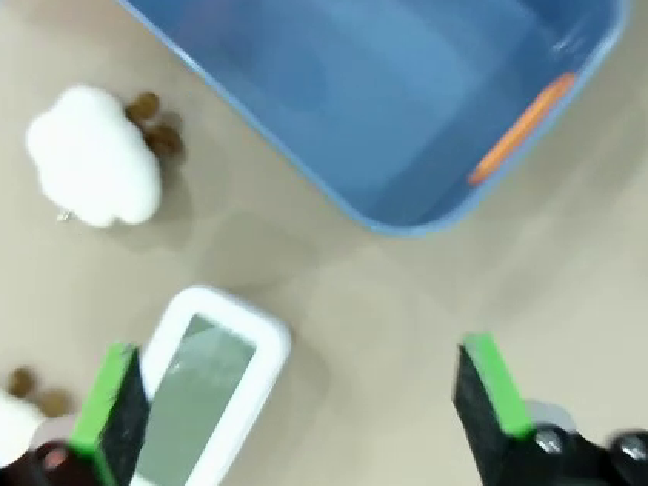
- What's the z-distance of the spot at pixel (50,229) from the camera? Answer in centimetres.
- 36 cm
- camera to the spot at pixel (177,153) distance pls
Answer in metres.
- 0.35 m
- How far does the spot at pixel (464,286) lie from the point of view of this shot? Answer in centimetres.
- 34 cm
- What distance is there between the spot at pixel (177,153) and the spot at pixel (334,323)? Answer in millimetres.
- 149 mm
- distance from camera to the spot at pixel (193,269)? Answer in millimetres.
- 349 mm
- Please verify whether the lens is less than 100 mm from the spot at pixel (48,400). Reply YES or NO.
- NO
